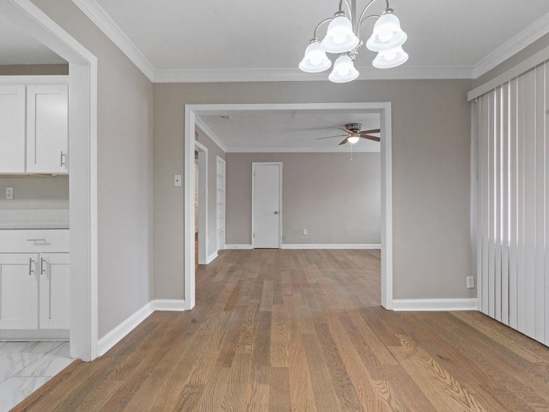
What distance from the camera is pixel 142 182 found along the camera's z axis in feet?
9.50

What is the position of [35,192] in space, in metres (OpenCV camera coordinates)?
(-2.16, -0.12, 2.67)

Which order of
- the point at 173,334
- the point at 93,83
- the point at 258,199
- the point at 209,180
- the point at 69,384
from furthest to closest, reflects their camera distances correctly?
the point at 258,199 → the point at 209,180 → the point at 173,334 → the point at 93,83 → the point at 69,384

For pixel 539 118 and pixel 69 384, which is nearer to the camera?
pixel 69 384

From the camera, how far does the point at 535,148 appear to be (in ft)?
7.84

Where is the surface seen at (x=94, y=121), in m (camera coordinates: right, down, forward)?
(-1.28, -0.60, 2.10)

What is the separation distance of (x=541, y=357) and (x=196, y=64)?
370 centimetres

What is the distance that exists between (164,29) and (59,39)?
2.76 feet

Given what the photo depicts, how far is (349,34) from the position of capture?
1.48 m

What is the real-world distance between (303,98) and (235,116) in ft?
5.80

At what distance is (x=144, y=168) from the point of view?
293 cm

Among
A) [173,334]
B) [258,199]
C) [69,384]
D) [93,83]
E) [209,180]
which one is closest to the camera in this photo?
[69,384]

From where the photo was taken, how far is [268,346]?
2.29 metres

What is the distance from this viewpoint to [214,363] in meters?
2.04

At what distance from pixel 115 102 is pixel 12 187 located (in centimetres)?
130

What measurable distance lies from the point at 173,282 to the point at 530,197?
328 cm

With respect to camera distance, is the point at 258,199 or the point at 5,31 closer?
the point at 5,31

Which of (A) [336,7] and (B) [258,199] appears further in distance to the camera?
(B) [258,199]

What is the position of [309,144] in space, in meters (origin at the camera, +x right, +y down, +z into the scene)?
(0.79, -1.41, 6.91)

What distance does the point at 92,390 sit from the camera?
1735 mm

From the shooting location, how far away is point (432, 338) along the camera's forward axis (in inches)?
96.7

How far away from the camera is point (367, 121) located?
16.8 ft

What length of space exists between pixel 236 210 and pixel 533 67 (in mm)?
5827
